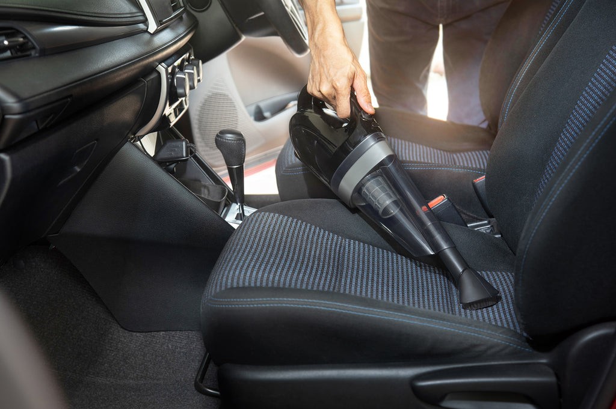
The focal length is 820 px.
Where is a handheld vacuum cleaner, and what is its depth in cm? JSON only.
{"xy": [378, 186], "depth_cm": 131.1}
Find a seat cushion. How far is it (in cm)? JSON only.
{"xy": [348, 293], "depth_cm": 119.5}
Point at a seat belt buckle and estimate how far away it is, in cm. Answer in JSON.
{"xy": [482, 193], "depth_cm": 144.6}
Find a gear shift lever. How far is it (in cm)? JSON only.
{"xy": [234, 162], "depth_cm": 159.8}
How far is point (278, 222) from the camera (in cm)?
136.4
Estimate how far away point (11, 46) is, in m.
1.100
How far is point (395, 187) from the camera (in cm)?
131.9
